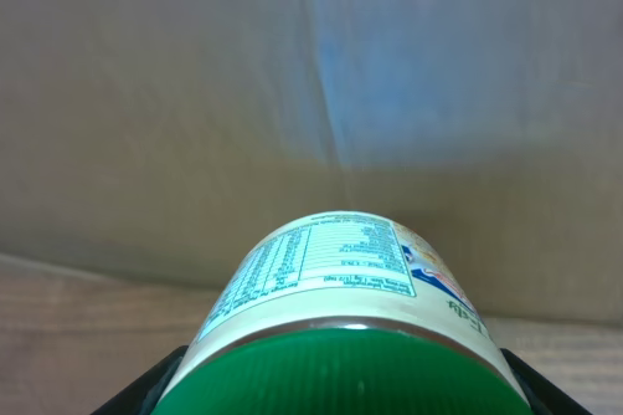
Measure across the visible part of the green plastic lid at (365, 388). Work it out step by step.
Real span: about 5.5 cm
Edge pixels: (174, 388), (510, 388)
Apparent span = 510 - 174 = 336 px
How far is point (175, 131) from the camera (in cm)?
18.9
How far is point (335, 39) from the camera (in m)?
0.138
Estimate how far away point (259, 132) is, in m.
0.177
